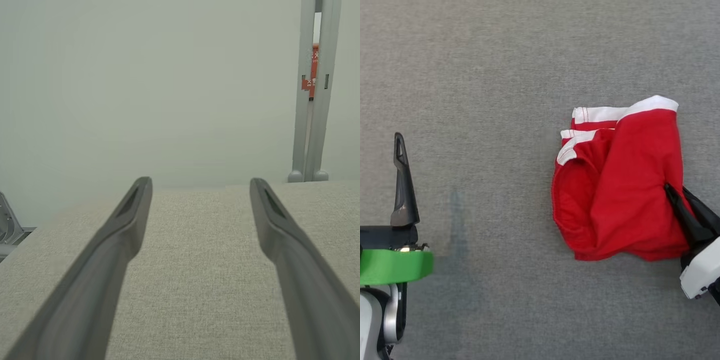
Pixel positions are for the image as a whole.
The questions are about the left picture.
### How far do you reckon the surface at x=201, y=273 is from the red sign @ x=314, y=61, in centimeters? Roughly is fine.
Close to 57 centimeters.

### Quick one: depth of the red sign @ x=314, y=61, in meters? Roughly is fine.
The depth is 0.55 meters.

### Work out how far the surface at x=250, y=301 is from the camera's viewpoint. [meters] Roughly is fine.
The surface at x=250, y=301 sits about 0.22 meters away.

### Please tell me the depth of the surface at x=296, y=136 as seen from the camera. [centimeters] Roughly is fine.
Somewhere near 64 centimeters.

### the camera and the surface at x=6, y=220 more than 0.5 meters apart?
Yes

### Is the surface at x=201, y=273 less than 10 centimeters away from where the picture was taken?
No

